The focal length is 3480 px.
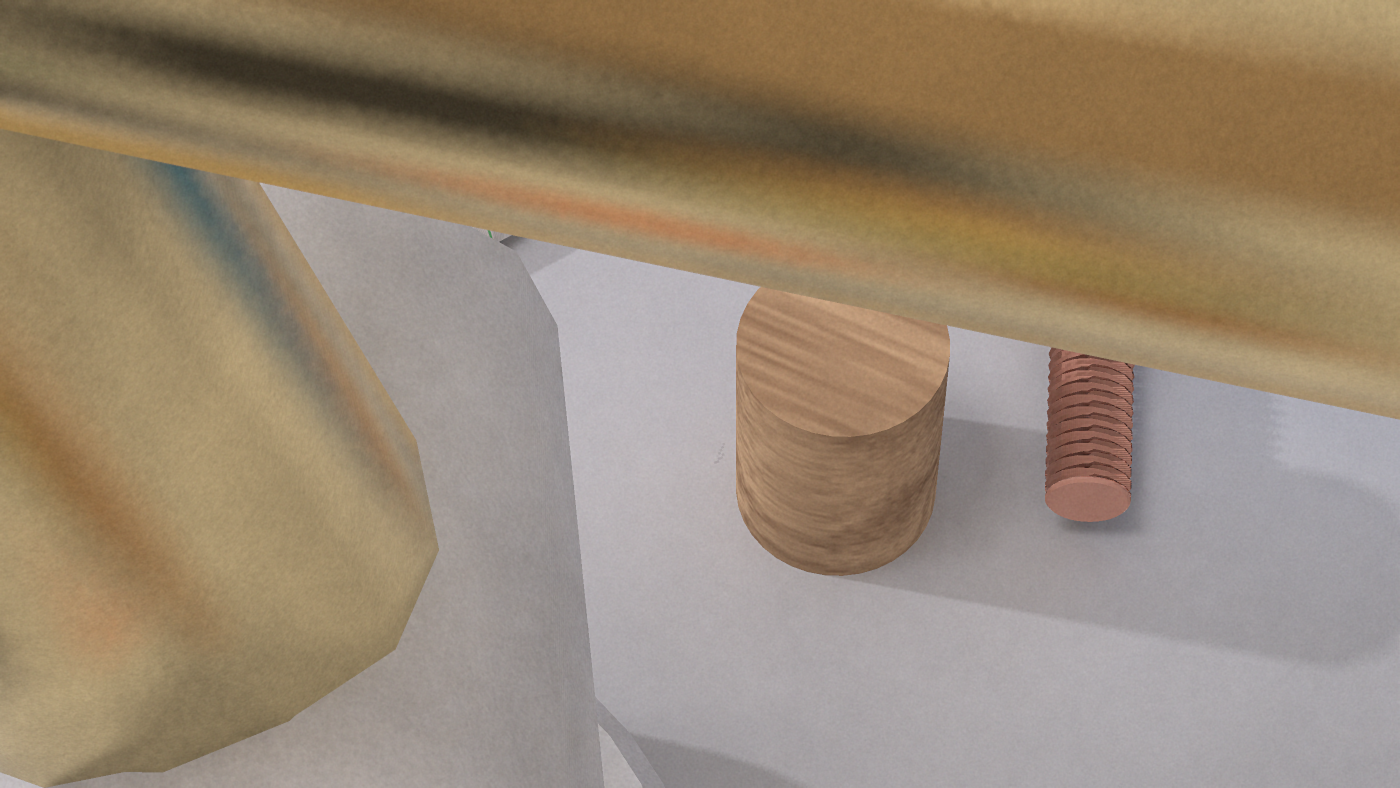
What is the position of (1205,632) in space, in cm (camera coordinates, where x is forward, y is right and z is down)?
(62.6, 9.1, 4.3)

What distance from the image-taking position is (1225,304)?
32.3cm

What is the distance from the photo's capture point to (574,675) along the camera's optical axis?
46.7cm

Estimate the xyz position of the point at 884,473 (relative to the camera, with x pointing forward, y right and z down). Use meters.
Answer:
(0.603, 0.032, 0.014)

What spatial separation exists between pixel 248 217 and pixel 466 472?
7.8cm

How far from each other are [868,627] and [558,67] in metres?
0.341

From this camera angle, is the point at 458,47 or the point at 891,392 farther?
the point at 891,392

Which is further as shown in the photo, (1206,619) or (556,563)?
(1206,619)

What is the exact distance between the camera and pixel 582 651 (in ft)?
1.559

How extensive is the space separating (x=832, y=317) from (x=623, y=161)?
0.299 m

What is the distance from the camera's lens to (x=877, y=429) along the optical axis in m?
0.590

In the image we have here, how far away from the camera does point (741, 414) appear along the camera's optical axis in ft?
1.994

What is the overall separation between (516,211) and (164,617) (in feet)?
0.338

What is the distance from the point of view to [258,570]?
1.323 feet

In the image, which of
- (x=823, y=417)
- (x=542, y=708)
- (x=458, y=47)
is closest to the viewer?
(x=458, y=47)

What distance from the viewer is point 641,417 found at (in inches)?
25.58

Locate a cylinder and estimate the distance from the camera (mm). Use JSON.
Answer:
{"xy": [837, 430], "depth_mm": 590}

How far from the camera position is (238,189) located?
1.273 ft
